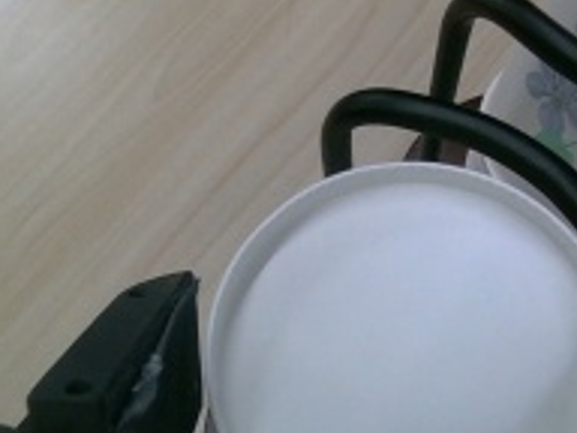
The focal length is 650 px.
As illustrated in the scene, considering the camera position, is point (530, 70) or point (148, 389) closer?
point (148, 389)

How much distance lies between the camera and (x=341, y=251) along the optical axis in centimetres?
8.7

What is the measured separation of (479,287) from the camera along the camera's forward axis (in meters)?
0.082

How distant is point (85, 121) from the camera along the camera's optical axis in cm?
28.1

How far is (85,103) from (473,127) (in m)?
0.224

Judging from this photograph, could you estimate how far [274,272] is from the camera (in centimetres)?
8.8

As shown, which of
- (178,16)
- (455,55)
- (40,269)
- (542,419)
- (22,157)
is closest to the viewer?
(542,419)

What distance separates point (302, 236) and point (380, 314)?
1.5 cm

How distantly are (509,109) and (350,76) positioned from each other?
12.0cm

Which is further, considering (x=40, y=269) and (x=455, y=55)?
(x=40, y=269)

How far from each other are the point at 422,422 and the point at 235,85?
0.223 meters

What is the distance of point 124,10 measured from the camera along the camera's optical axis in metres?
0.308

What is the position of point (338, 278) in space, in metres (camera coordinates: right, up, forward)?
(0.007, -0.008, 0.085)

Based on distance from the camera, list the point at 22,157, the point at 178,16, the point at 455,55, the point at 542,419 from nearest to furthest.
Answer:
the point at 542,419
the point at 455,55
the point at 22,157
the point at 178,16

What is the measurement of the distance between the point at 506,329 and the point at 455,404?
0.012 meters

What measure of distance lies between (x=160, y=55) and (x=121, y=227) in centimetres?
8.3

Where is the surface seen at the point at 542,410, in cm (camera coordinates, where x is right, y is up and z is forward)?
(3.1, -2.4, 7.6)

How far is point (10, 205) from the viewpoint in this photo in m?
0.266

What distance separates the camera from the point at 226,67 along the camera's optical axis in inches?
11.29

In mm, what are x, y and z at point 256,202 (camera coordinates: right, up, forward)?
(-12, 5, 255)

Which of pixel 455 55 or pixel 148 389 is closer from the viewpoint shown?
pixel 148 389

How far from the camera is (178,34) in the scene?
298 millimetres

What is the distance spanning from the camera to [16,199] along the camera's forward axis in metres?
0.267
